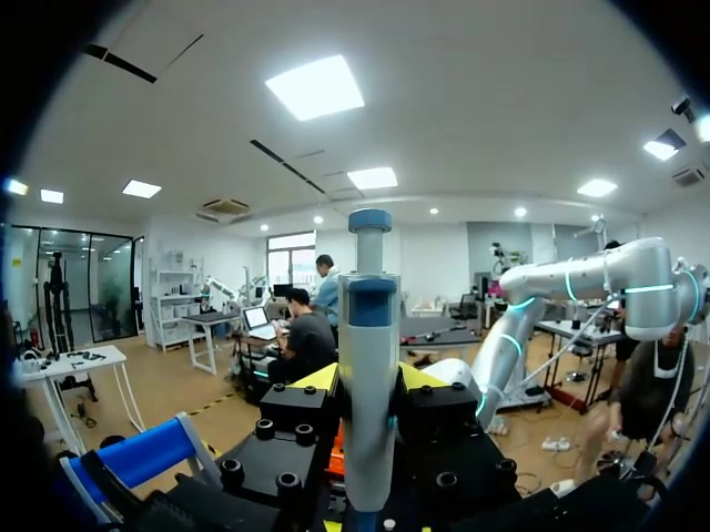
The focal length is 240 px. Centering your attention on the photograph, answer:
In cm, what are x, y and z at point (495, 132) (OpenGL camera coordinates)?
(128.1, 145.1, -176.4)

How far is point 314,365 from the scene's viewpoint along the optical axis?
177.6cm

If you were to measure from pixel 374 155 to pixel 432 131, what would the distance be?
768 millimetres

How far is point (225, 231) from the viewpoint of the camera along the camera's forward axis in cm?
478.1

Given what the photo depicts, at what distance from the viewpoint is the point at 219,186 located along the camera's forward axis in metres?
2.717

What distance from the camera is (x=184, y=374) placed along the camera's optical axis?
7.441 feet

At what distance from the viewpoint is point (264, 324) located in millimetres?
2185

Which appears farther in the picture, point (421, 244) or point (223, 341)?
point (421, 244)

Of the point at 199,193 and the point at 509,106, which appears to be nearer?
the point at 509,106

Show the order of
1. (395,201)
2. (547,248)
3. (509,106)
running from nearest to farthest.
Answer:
(509,106), (395,201), (547,248)

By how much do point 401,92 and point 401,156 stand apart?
1100 millimetres

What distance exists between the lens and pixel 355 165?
8.844 ft

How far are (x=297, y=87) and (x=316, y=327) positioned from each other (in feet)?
6.032

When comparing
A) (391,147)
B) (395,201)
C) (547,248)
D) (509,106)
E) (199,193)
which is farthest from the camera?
(547,248)

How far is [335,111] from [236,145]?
114.7 cm

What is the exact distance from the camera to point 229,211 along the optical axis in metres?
3.782

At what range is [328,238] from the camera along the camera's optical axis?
18.229 ft

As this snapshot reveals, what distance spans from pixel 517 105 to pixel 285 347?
111.64 inches

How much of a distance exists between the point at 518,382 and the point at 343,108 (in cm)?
303.8

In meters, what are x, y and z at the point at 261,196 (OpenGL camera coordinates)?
(-1.724, 1.324, -3.418)

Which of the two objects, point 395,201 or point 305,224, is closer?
point 395,201

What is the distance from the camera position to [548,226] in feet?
15.077

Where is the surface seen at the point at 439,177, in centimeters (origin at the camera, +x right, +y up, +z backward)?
(103.7, 141.9, -302.8)
